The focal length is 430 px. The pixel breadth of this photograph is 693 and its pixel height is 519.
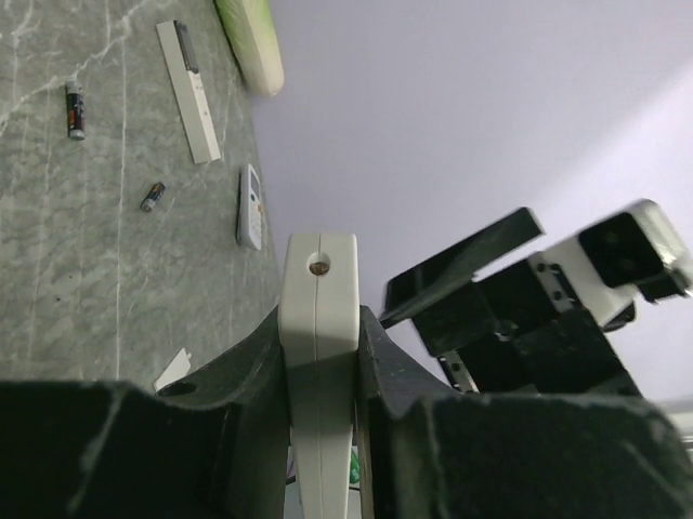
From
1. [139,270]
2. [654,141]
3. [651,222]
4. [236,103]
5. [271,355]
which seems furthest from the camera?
[654,141]

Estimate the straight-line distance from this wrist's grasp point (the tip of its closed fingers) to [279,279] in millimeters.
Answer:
663

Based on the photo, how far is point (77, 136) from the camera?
0.304 meters

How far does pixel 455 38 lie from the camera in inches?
29.62

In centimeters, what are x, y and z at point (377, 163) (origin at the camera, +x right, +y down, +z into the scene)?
(6.0, -18.5, 79.5)

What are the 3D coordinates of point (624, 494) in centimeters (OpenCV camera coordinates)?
(2.0, 1.7, 3.0)

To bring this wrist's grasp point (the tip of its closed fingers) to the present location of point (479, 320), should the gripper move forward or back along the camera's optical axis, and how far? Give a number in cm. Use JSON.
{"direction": "forward", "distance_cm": 12.5}

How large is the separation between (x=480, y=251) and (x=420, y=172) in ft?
1.866

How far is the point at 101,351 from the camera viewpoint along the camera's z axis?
0.308 metres

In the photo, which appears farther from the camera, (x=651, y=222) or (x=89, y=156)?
(x=89, y=156)

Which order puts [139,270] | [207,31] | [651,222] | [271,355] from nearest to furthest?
[271,355] → [651,222] → [139,270] → [207,31]

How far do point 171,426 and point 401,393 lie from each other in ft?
0.148

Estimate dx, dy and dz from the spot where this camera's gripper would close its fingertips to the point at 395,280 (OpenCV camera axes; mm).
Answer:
(39, -6, 129)

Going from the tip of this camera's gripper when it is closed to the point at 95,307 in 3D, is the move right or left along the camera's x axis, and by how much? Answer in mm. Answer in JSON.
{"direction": "left", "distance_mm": 177}

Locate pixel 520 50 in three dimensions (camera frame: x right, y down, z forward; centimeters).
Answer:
(31.2, -37.8, 74.8)

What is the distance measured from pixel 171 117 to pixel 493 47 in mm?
584

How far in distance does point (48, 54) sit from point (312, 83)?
54.2 cm

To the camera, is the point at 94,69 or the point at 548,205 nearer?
the point at 94,69

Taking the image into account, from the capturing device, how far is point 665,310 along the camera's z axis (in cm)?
84.3

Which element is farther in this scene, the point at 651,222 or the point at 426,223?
the point at 426,223

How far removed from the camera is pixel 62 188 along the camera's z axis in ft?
0.958

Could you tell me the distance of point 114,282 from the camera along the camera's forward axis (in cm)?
33.2

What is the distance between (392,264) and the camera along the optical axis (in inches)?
32.41

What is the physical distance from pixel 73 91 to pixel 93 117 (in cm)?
2.8

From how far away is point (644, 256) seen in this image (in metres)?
0.237

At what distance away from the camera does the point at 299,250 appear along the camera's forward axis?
0.115 meters

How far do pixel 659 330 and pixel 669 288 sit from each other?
0.779m
